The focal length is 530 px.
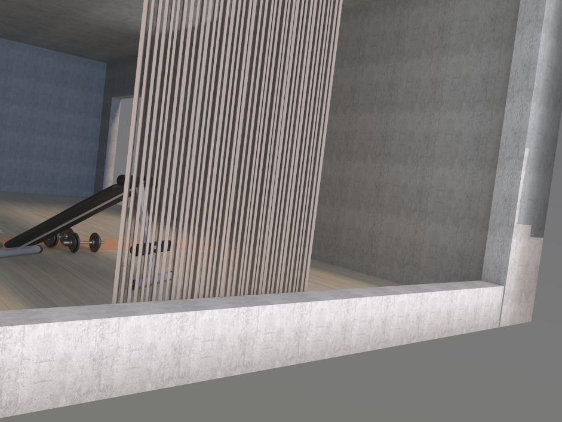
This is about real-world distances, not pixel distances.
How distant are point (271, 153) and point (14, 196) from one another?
792 centimetres

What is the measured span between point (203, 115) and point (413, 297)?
170cm

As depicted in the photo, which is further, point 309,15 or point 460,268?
point 460,268

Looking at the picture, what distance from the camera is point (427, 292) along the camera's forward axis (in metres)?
3.28

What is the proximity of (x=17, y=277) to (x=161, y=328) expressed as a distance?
6.13 ft

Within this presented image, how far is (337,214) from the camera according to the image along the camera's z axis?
5.67 metres

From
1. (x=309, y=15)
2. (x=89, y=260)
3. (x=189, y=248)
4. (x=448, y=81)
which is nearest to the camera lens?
(x=189, y=248)

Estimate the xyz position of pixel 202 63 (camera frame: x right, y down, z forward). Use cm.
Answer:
(-34, -65, 232)

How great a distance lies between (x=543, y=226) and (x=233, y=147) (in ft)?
9.50

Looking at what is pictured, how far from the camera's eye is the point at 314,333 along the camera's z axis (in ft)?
8.79

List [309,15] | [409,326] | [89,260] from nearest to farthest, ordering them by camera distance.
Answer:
[309,15], [409,326], [89,260]

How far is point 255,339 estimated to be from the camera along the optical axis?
7.98 feet

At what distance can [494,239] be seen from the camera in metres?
3.99

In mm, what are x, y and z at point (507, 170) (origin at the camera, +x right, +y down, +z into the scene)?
(1686, -304, 3936)

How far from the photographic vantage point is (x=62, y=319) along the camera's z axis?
188 cm

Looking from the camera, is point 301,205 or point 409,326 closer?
point 301,205

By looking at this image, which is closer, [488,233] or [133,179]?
[133,179]

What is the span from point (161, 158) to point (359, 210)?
3.46m

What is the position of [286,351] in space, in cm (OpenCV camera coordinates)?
(3, 68, 257)

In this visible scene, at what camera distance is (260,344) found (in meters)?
2.45

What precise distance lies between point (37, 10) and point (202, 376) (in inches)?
270

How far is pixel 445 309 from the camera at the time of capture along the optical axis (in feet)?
11.3

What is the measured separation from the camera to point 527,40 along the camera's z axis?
3.87 meters
